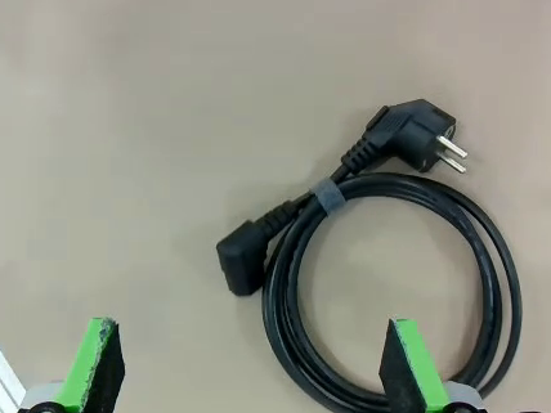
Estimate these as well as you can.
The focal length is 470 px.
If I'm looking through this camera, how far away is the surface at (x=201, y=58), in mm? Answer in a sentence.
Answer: The surface at (x=201, y=58) appears at a camera distance of 288 mm.
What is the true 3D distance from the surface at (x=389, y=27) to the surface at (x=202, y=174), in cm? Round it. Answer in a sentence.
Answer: From the surface at (x=389, y=27) to the surface at (x=202, y=174) it is 15 cm.
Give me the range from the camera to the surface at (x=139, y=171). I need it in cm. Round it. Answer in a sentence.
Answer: The surface at (x=139, y=171) appears at a camera distance of 29 cm.
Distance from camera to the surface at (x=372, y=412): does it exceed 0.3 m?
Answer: No.
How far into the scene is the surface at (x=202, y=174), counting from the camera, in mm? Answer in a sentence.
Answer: The surface at (x=202, y=174) lies at roughly 284 mm from the camera.
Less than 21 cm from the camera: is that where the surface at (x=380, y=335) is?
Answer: No.
